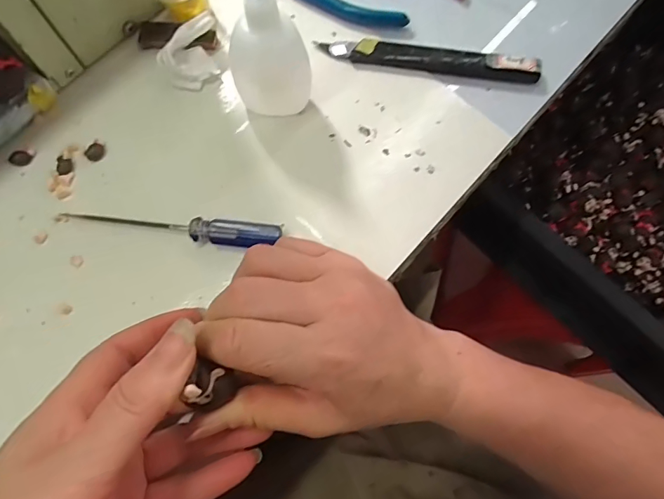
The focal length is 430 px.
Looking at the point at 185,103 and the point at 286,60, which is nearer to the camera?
the point at 286,60

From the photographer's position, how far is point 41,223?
0.816 ft

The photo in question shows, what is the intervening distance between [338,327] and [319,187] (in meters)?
0.104

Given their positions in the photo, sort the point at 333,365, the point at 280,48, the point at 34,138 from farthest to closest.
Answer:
the point at 34,138 → the point at 280,48 → the point at 333,365

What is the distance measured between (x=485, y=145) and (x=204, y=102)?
0.181m

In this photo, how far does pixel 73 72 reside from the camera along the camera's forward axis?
0.273 meters

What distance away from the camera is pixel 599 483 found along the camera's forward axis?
0.243 meters

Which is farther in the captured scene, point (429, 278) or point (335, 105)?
point (429, 278)

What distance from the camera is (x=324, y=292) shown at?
0.189 metres

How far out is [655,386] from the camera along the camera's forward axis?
470 mm

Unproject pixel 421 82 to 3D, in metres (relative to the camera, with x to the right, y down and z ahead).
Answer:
(0.058, -0.108, 0.279)

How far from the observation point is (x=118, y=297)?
0.787ft

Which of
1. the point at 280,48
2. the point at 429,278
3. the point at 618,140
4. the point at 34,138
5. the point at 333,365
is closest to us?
the point at 333,365

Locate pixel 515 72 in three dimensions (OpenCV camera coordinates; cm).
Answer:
(11.8, -11.3, 27.7)

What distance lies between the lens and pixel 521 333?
70.2 centimetres

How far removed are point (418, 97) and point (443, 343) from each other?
155 millimetres

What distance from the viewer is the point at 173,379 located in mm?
161

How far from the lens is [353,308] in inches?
7.50

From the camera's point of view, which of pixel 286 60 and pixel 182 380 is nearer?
pixel 182 380

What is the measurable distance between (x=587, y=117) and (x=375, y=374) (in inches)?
22.36

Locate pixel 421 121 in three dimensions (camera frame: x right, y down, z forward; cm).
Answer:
(5.7, -8.2, 27.3)

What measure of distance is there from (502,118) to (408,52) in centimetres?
7.4

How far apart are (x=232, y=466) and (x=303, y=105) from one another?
0.207 metres
